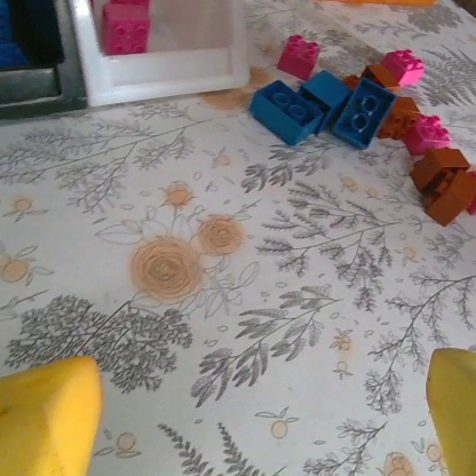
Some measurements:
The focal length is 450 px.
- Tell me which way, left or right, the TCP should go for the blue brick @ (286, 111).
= right
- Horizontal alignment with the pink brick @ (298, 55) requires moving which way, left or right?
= right
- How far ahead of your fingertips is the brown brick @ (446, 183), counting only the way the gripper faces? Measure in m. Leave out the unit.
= 0.244
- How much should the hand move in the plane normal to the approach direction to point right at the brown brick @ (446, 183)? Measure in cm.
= right by 14.2, down by 5.6
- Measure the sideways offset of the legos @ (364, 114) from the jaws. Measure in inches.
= right by 3.3
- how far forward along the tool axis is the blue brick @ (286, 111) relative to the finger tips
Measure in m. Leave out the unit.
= 0.281
